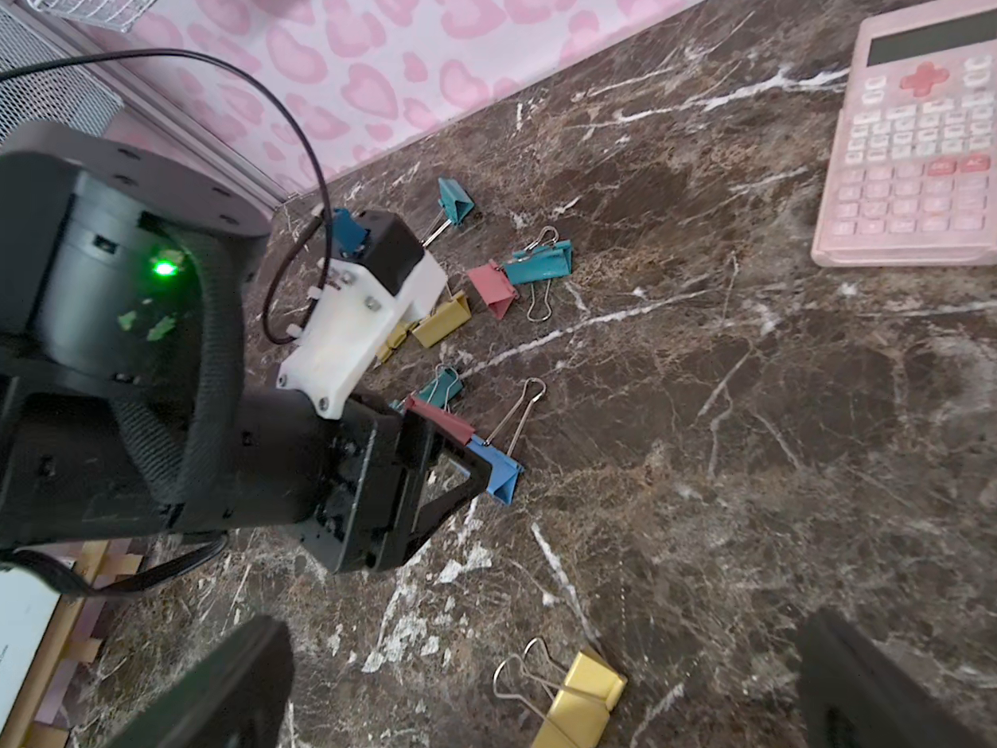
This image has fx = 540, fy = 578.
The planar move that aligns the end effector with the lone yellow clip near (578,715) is 20mm right and 180mm down.
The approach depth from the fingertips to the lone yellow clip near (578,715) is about 94mm.
